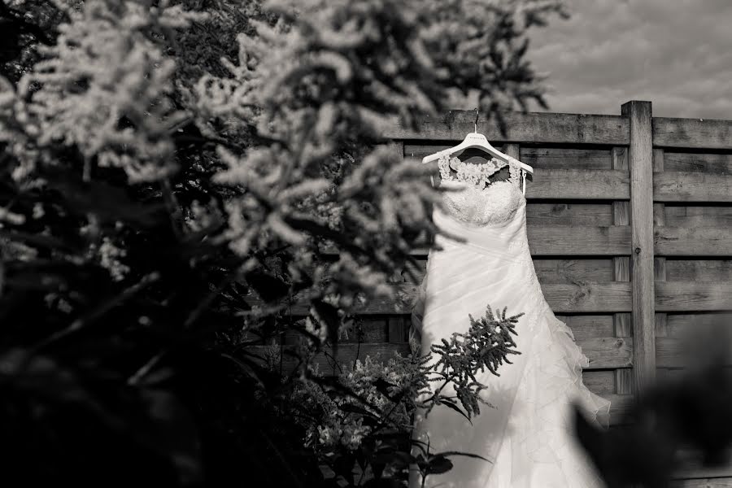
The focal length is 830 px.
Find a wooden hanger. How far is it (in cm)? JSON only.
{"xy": [483, 145], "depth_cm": 324.2}
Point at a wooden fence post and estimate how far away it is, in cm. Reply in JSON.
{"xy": [642, 241], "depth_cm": 342.9}
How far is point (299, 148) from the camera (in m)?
1.428
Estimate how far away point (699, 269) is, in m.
3.587
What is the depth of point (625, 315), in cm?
344.6
